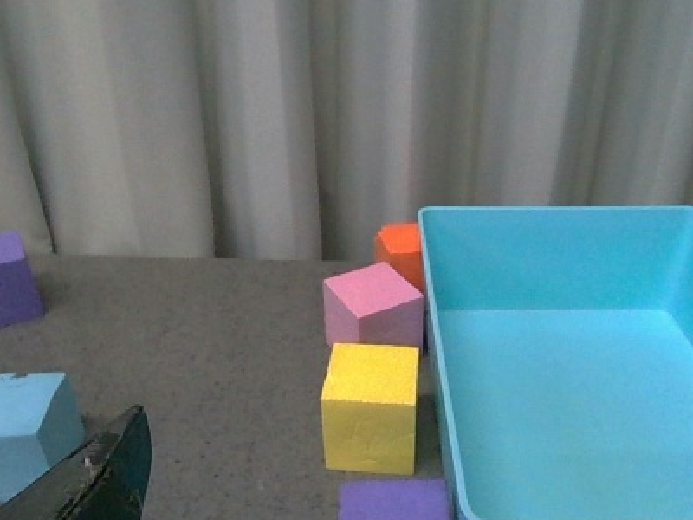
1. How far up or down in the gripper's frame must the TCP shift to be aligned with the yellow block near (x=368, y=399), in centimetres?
It's 21.5 cm down.
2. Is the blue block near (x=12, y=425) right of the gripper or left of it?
It's left for the blue block near (x=12, y=425).
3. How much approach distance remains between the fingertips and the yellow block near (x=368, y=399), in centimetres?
About 25.5 cm along the axis.
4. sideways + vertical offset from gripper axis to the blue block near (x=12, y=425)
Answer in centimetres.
It's 22.1 cm left and 21.9 cm down.
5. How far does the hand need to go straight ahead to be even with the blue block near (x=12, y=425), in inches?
Close to 9.3 in.
